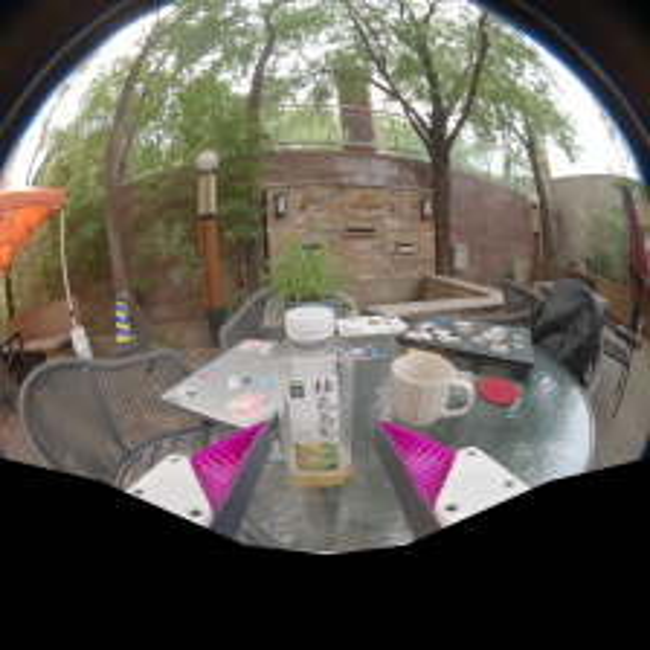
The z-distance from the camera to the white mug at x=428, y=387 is 0.34m.
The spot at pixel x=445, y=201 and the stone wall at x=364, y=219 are 1.38m apart.
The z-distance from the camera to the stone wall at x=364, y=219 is 3.32m.
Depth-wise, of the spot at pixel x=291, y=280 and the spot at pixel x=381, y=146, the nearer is the spot at pixel x=291, y=280.
